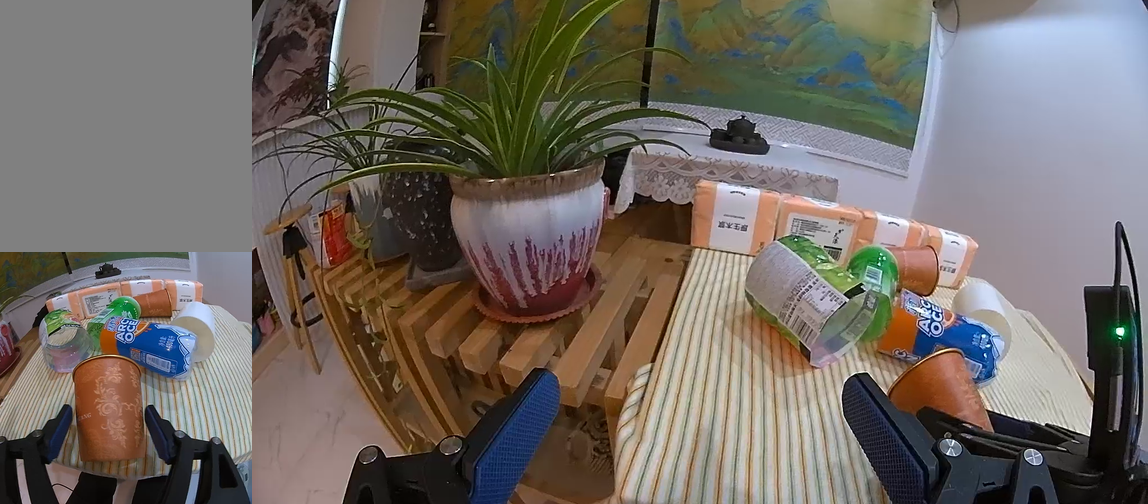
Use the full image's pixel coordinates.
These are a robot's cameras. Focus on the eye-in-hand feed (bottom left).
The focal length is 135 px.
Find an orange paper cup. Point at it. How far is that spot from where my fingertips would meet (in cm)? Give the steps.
Where the fingertips would meet: at (108, 408), depth ≈ 12.9 cm
Orange paper cup: at (109, 407), depth ≈ 9.5 cm
Forward = object depth - fingertip depth = 9.5 - 12.9 = -3.4 cm
Right of the fingertips ≈ 0.0 cm
Down from the fingertips ≈ -1.0 cm
Straight-line distance = √(forward² + right² + down²) = √((-3.4)² + 0.0² + (-1.0)²) = 3.5 cm
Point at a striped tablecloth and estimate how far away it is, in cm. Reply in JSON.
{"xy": [216, 405], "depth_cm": 12.2}
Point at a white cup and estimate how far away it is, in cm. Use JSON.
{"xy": [197, 329], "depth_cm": 13.6}
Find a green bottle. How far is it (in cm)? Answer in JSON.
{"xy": [118, 311], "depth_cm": 21.9}
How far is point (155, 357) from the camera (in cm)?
14.0
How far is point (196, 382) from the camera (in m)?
0.153
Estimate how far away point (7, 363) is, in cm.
30.6
